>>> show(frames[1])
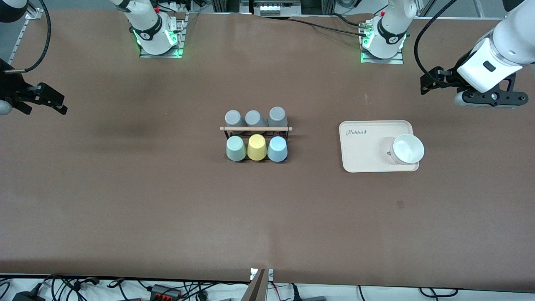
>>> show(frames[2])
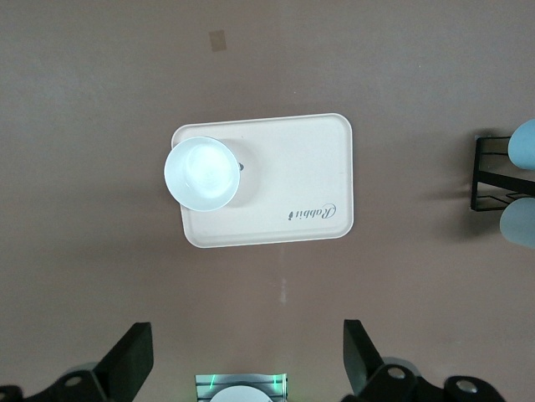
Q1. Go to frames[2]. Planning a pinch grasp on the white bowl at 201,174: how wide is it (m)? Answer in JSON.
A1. {"answer_m": 0.117}

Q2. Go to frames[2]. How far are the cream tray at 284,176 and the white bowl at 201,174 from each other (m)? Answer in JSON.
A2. {"answer_m": 0.144}

